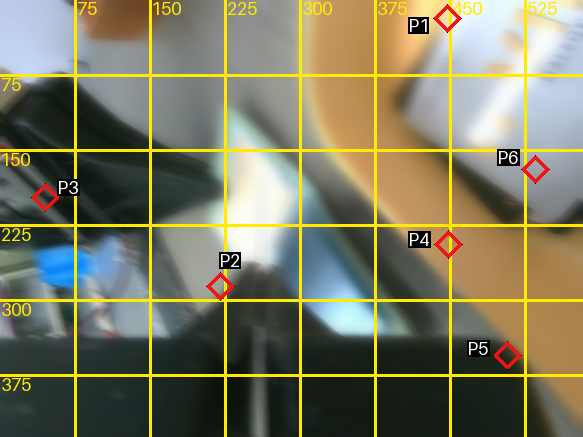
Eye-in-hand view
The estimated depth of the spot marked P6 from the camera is 0.10 m.
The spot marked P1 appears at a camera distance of 0.11 m.
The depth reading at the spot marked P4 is 0.10 m.
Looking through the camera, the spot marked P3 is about 0.23 m away.
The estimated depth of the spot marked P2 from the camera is 0.31 m.
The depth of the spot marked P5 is 0.03 m.
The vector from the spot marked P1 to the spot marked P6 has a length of 0.05 m.
